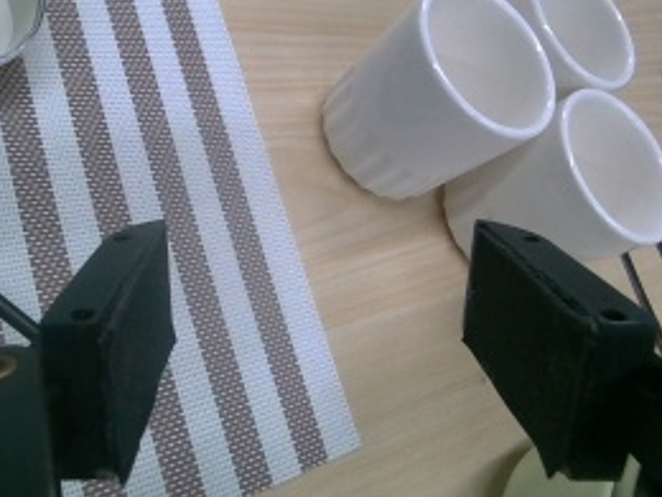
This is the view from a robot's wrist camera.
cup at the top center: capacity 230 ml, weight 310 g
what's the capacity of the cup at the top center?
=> its capacity is 230 ml.
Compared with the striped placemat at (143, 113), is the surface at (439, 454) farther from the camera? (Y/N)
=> Y
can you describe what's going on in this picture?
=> a gripper with two black fingers is open above a light wooden surface. a brown and white striped placemat lies on the left, and three white cups are grouped at the top right. parts of a clear rim at the top left and a pale yellowish-green object at the bottom right are also in view.
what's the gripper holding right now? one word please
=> nothing
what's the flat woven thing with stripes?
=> a placemat
